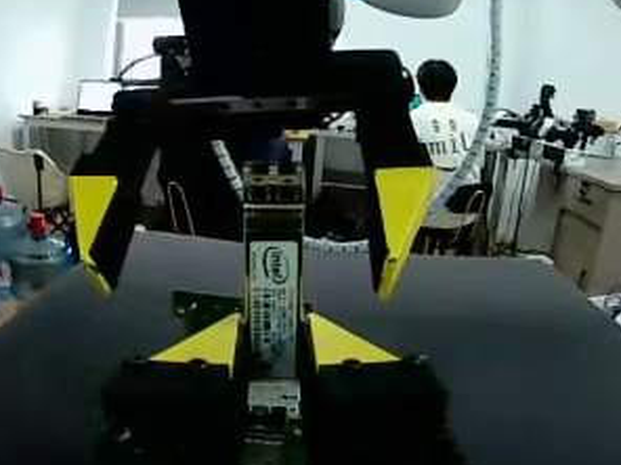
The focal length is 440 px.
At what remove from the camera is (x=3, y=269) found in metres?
1.53

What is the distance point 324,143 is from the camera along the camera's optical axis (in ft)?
8.26

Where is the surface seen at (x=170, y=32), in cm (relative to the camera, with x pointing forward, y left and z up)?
(277.1, 98.3, 139.7)

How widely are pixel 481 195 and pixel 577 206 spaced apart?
1.600 feet

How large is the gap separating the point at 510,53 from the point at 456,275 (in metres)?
2.75

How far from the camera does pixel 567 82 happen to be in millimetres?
2713

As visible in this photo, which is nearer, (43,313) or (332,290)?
(43,313)

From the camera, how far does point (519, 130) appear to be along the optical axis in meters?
2.28

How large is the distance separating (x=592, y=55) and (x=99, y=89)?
3499 mm

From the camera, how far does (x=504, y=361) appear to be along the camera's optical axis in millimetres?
408

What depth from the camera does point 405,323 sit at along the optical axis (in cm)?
47.9

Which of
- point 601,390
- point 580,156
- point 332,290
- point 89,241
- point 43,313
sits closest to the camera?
point 89,241

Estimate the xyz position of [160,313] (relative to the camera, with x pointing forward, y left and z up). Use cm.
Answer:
(44.9, 15.7, -9.0)

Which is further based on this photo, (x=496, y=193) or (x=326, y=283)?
(x=496, y=193)

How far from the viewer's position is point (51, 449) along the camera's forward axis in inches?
9.52

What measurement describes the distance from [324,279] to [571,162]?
1.86 metres

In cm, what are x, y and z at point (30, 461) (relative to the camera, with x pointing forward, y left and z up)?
(22.4, 17.8, -16.6)

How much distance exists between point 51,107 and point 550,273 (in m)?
2.98

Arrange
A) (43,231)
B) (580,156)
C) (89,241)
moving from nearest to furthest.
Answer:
(89,241), (43,231), (580,156)

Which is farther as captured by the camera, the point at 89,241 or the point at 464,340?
the point at 464,340

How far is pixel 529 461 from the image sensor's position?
27.5 centimetres

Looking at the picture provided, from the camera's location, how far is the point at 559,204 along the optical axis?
1.94 meters
